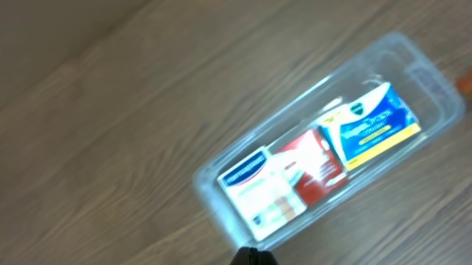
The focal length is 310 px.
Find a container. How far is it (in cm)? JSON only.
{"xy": [338, 91], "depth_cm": 47.2}
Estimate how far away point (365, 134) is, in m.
0.42
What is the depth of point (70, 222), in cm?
51.9
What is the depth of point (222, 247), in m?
0.47
